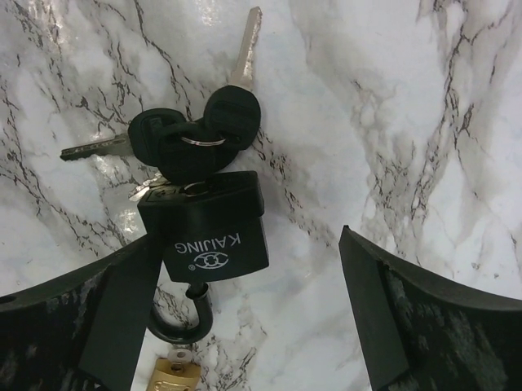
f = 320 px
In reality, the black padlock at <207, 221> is 5 centimetres wide.
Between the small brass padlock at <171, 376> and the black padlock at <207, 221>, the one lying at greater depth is the small brass padlock.
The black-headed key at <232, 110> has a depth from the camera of 15 centimetres.
